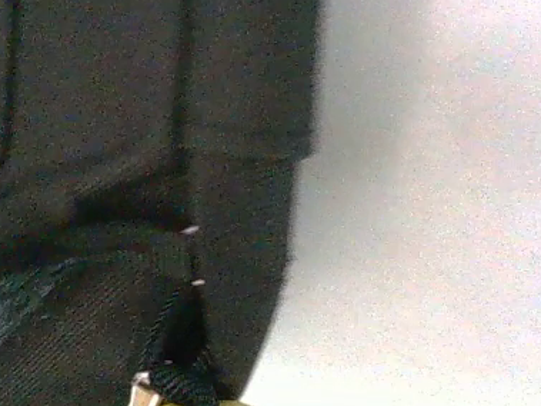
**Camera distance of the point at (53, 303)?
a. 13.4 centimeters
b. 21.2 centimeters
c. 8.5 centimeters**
a. 13.4 centimeters

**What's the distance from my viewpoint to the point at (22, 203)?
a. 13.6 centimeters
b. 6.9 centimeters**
a. 13.6 centimeters

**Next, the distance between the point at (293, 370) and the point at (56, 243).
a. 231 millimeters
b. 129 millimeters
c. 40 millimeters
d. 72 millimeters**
d. 72 millimeters

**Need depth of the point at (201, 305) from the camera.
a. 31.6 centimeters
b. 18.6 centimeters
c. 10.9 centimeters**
c. 10.9 centimeters

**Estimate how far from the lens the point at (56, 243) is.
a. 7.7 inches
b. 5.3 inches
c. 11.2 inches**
b. 5.3 inches

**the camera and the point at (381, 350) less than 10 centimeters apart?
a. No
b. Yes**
a. No

